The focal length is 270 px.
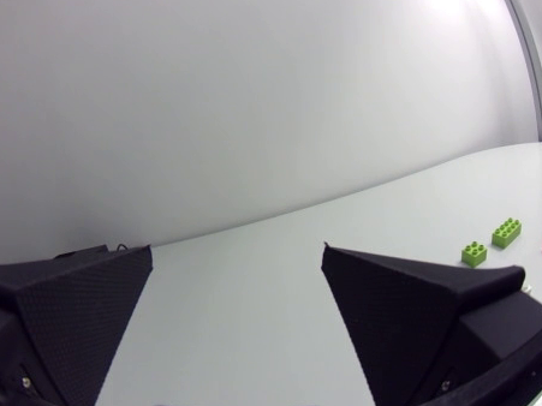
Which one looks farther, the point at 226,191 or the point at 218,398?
the point at 226,191

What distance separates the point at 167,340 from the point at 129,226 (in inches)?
21.09

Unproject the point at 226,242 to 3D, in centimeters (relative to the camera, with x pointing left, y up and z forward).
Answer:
(11.5, -10.3, 70.5)

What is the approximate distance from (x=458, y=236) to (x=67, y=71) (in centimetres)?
111.0

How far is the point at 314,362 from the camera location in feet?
0.884

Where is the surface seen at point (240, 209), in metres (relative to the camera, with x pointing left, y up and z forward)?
(0.088, -0.020, 0.800)

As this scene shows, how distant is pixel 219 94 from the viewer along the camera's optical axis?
704mm

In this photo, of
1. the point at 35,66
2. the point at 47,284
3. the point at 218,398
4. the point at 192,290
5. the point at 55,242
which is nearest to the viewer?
the point at 47,284

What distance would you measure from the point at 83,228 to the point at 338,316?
84.3 centimetres

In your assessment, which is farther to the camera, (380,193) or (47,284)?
(380,193)

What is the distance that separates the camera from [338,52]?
2.304ft

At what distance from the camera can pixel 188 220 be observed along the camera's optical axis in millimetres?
794

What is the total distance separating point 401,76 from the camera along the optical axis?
738mm

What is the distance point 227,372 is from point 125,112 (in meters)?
0.726

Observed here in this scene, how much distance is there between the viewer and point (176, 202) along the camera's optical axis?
0.776 metres

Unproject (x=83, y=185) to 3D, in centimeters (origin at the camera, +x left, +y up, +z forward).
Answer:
(60.0, 4.7, 73.0)

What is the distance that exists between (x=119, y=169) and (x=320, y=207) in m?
0.607

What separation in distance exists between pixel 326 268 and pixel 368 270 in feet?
0.110

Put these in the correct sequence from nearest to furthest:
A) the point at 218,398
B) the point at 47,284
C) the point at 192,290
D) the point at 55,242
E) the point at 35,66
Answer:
the point at 47,284 < the point at 218,398 < the point at 192,290 < the point at 35,66 < the point at 55,242

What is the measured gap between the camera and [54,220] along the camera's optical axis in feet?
2.453

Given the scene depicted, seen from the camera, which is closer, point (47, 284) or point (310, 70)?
point (47, 284)

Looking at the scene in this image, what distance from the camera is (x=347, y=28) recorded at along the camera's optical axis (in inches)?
26.90

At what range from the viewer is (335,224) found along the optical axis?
62.6 cm
